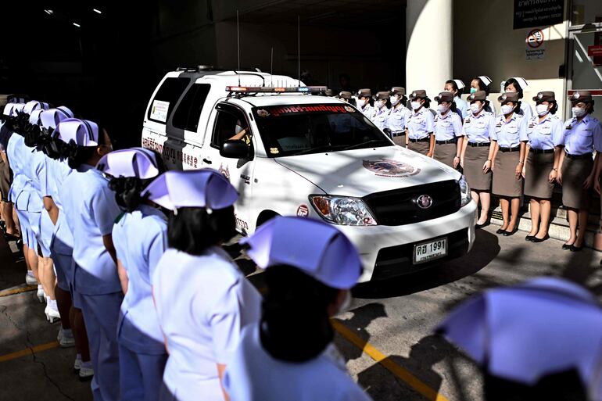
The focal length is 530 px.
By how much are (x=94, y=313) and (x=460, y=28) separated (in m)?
11.6

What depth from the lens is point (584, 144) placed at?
609cm

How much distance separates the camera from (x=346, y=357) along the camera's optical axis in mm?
4031

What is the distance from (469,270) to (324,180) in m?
2.08

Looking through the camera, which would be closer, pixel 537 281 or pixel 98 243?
pixel 537 281

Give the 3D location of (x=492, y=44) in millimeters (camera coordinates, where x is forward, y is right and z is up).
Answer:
(11711, 4230, 3443)

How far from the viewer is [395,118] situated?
9086mm

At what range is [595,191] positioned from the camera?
6.21 metres

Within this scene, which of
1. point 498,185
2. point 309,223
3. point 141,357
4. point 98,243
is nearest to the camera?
point 309,223

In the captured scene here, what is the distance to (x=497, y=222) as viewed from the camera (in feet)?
24.8

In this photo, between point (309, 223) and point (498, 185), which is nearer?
point (309, 223)

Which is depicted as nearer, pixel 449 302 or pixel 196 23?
pixel 449 302

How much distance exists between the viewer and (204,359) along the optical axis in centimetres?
197

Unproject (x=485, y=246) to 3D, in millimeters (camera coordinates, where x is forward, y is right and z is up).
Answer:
(6570, 2286, -573)

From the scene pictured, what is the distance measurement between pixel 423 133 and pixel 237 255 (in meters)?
3.75

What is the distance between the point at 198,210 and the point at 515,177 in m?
5.78

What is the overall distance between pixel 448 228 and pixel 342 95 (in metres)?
6.82

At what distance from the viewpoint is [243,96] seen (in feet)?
20.9

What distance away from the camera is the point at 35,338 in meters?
4.61

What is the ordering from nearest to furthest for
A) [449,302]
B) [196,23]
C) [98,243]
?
[98,243] < [449,302] < [196,23]

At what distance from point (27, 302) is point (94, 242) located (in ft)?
9.44

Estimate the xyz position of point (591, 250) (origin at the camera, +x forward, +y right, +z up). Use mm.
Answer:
(6293, 3454, -595)

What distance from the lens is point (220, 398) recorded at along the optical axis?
2.00m
